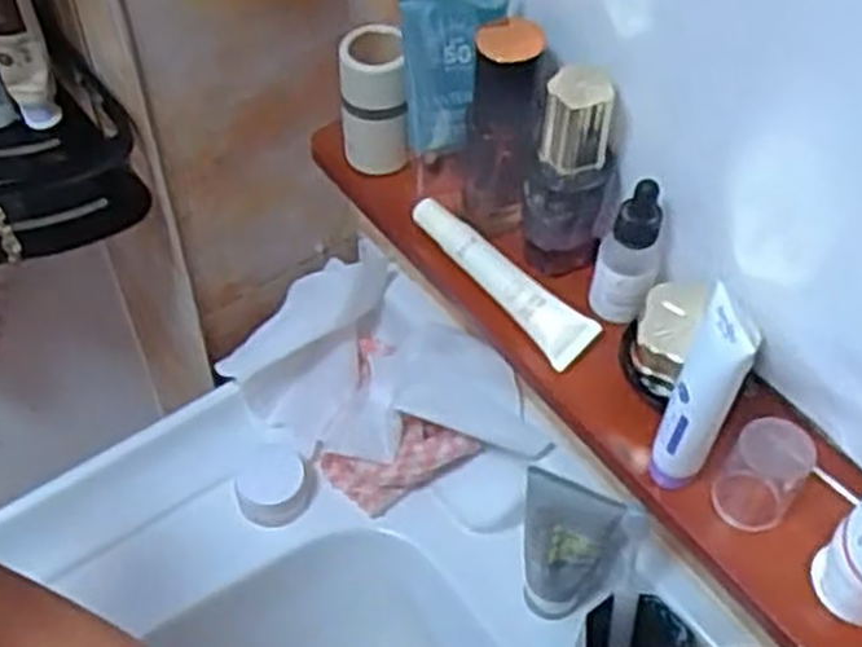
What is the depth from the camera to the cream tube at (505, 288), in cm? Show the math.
Opposite edges: (427, 197), (582, 354)
True size across the line of sight ≈ 11.2 cm
Apparent size = √((582 − 427)² + (354 − 197)²) = 221 px
Focal length ≈ 1010 px
Depth = focal length × true size / apparent size = 1010 × 11.2 / 221 = 51.2 cm
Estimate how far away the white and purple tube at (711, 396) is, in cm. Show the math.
Opposite edges: (742, 308), (659, 485)
True size across the line of sight ≈ 7.9 cm
Apparent size = √((742 − 659)² + (485 − 308)²) = 195 px
Depth = focal length × true size / apparent size = 1010 × 7.9 / 195 = 40.9 cm
